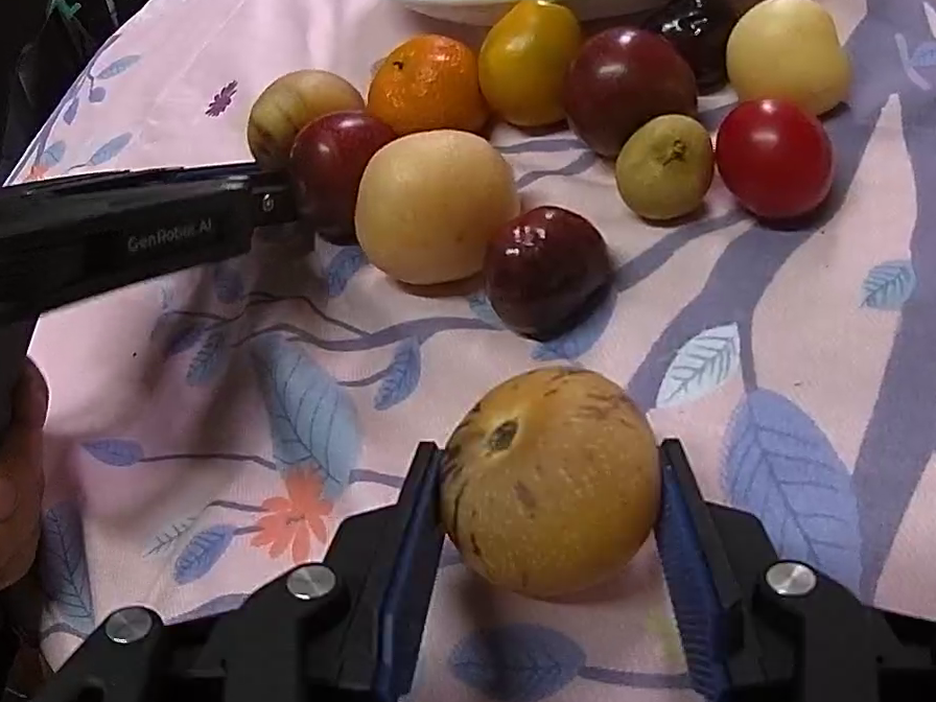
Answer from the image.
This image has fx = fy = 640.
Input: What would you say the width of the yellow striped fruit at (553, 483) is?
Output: 3.7cm
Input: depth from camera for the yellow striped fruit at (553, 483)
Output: Roughly 9.8cm from the viewpoint.
